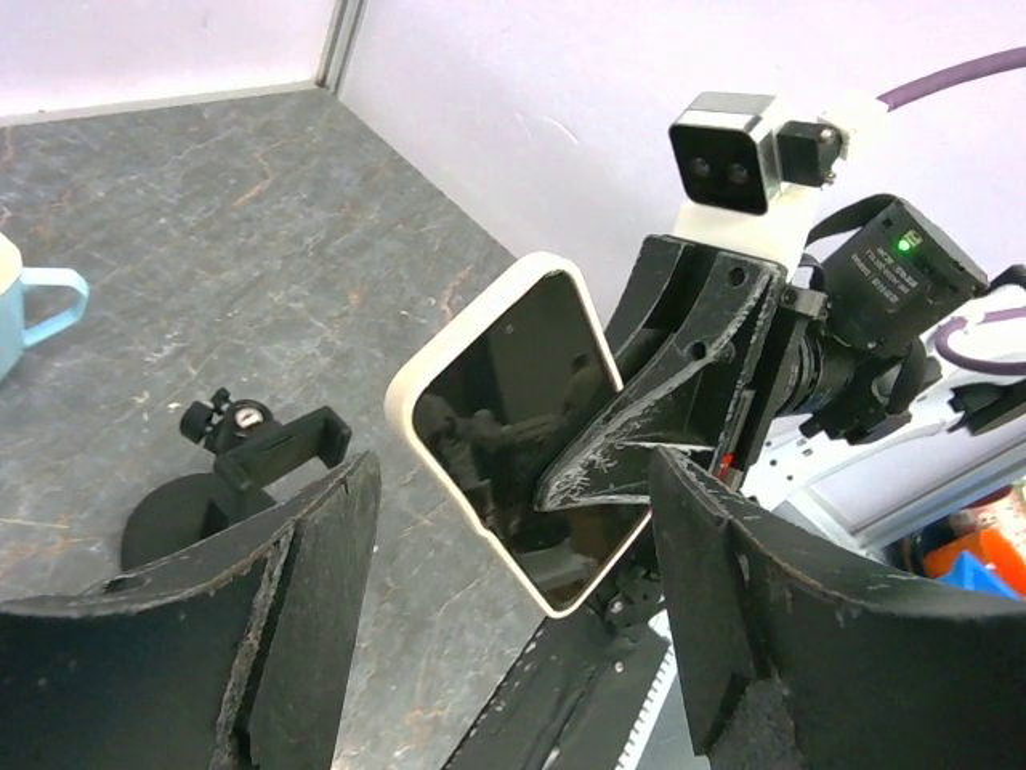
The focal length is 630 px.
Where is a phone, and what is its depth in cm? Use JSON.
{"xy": [510, 380], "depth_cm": 19.5}
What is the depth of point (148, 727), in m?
0.061
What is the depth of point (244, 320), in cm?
60.0
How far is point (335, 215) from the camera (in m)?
0.755
